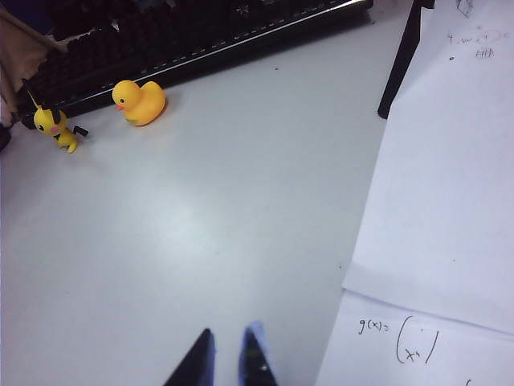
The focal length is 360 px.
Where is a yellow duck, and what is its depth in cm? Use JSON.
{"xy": [140, 100], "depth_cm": 36.2}
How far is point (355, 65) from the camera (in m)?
0.32
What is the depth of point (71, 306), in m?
0.25
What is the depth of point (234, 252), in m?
0.23
